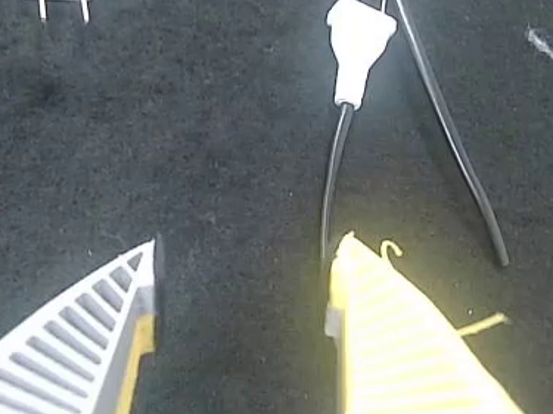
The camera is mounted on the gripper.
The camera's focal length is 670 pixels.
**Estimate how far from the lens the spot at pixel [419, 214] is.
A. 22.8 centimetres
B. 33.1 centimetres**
A

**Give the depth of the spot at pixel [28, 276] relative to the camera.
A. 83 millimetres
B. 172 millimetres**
B

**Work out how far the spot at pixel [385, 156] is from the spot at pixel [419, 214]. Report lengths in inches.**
0.9 inches

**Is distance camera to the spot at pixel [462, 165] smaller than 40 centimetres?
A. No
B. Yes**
B

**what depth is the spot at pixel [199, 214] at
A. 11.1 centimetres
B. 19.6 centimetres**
B

